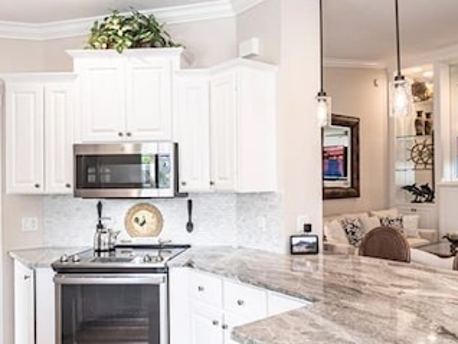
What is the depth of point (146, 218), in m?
3.779
